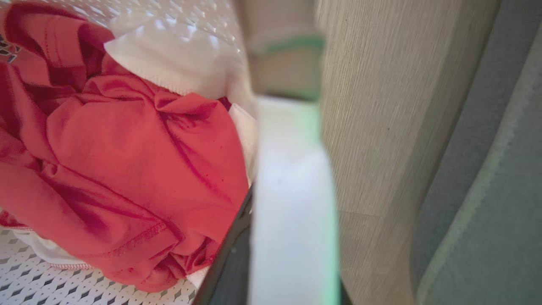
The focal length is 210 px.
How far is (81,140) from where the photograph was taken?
0.176 meters

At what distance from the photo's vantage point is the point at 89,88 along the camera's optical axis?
0.608ft

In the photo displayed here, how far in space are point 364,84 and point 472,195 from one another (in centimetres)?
14.5

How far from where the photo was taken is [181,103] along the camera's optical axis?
0.566 feet

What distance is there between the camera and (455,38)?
204mm

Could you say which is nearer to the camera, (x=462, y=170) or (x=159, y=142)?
(x=462, y=170)

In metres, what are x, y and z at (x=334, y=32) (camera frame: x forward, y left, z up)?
(0.219, -0.068, 0.125)

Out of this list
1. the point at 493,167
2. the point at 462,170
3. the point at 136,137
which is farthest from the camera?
the point at 136,137

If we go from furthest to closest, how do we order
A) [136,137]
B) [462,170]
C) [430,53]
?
[430,53] > [136,137] > [462,170]

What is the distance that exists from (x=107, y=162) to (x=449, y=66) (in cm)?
34.5

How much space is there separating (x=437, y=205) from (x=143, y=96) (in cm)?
25.6

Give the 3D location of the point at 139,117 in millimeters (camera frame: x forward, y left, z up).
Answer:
(177, 111, 28)

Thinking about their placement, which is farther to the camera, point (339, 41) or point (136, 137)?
point (339, 41)

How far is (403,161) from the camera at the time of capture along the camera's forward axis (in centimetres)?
24.4

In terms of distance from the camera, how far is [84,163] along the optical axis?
7.13 inches

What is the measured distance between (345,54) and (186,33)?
160 millimetres

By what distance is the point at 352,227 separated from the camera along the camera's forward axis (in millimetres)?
276

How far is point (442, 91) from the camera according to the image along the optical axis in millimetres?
218

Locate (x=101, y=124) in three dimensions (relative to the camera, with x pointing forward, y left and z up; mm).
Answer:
(176, 144, 22)

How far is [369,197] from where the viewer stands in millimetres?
262

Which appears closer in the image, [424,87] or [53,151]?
[53,151]

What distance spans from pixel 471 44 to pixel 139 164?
343mm

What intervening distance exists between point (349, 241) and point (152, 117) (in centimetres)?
27.8
